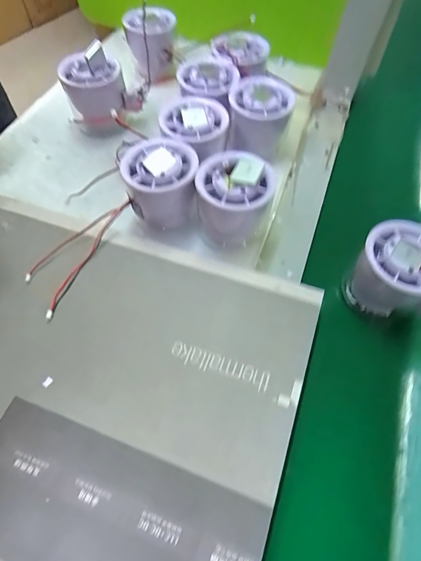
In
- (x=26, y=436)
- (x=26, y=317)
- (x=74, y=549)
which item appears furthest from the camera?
(x=26, y=317)

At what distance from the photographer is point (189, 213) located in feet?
0.929

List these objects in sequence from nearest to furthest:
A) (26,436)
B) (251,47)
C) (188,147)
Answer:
1. (26,436)
2. (188,147)
3. (251,47)

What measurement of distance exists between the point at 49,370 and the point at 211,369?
0.350 ft

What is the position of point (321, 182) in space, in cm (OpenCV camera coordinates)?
(11.1, -9.8, 33.6)

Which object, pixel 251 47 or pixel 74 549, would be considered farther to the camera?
pixel 251 47

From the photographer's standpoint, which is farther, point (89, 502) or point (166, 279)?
point (166, 279)

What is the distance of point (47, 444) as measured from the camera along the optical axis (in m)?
0.200

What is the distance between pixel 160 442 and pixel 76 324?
10.0cm

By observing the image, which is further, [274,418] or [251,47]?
[251,47]

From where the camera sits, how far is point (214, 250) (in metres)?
0.269

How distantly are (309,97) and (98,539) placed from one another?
0.431 metres

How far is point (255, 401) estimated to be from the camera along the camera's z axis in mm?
205

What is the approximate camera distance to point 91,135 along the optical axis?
34.9 centimetres

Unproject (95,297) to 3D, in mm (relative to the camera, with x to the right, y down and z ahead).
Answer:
(-85, 12, 249)

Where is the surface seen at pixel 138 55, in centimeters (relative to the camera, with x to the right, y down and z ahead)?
(-8.3, -25.5, 38.5)

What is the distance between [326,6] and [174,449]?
10.80 inches

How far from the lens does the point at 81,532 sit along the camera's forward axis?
0.576 feet

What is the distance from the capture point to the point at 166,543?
17.2 cm

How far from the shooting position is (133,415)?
207 millimetres

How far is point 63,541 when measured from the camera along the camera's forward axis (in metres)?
0.174

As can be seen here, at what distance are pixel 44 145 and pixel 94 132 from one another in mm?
53

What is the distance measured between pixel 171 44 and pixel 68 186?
0.669 ft
